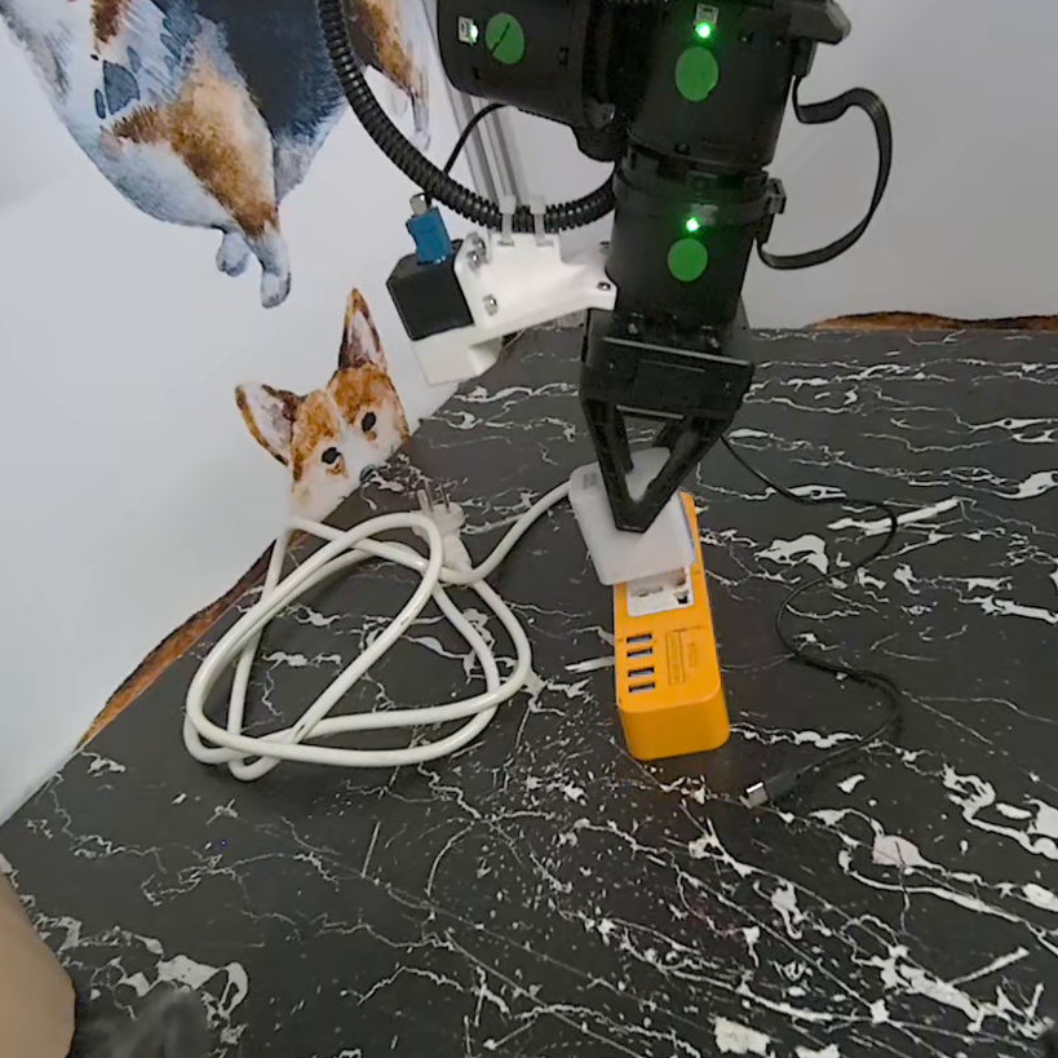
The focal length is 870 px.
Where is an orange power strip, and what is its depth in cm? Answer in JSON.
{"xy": [669, 689], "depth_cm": 39.6}
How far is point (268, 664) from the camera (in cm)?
53.0
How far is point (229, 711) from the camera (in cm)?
50.0
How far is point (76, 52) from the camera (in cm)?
50.6
